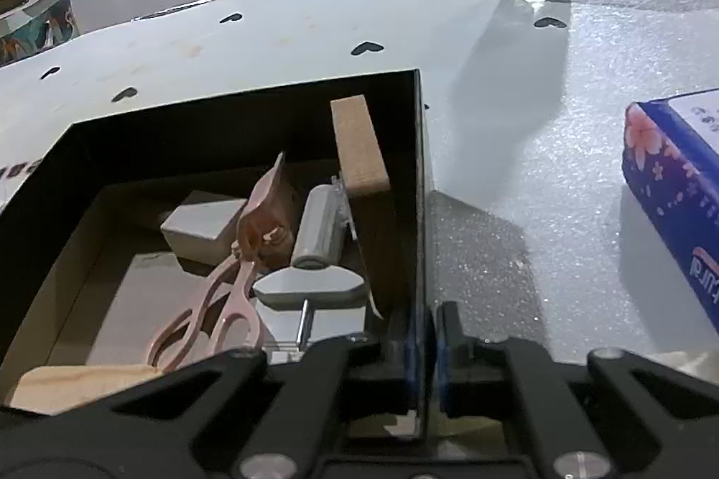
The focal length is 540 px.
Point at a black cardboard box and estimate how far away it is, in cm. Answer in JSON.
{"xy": [1, 320], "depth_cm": 17.2}
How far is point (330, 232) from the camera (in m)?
0.220
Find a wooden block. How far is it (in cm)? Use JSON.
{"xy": [360, 155], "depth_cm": 19.0}
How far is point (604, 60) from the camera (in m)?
0.374
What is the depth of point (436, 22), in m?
0.463
